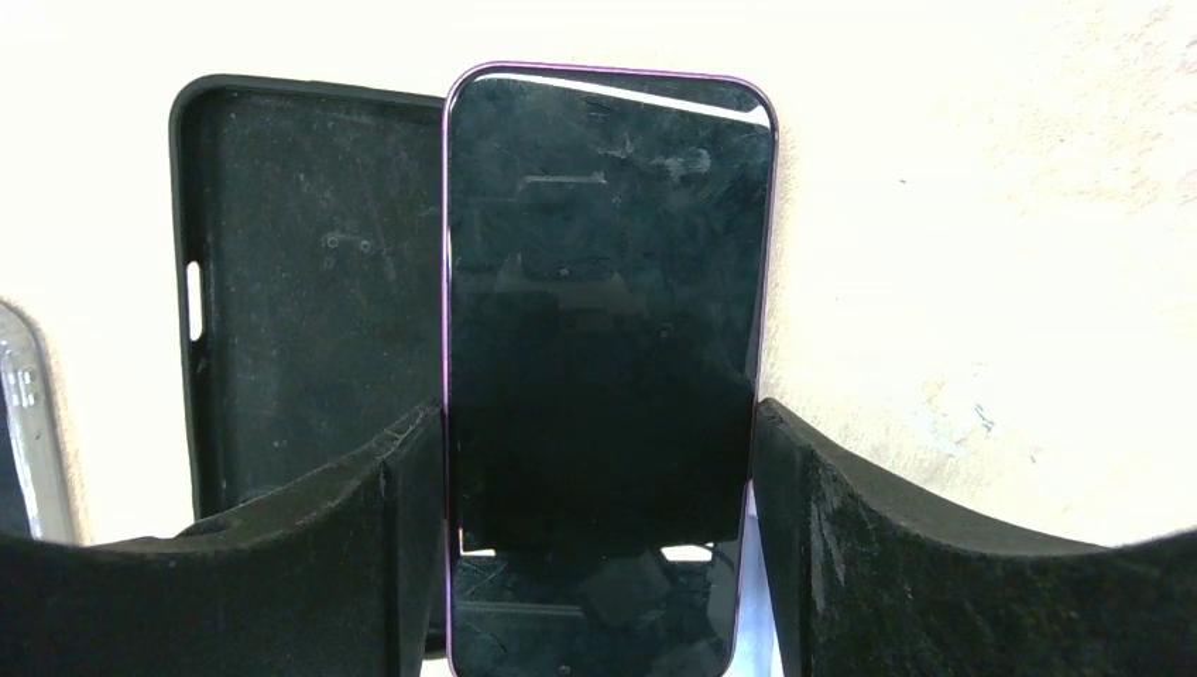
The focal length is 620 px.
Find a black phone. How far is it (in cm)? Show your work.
Position in the image: (609, 162)
Edges: (446, 369), (756, 375)
Size in pixels = sqrt((756 - 446)^2 + (375 - 369)^2) = 310 px
Real size: about 7.1 cm
Distance = focal length * real size / size in pixels = 620 * 7.1 / 310 = 14.2 cm
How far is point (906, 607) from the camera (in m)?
0.07
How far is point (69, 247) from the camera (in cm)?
15.5
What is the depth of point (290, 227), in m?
0.15
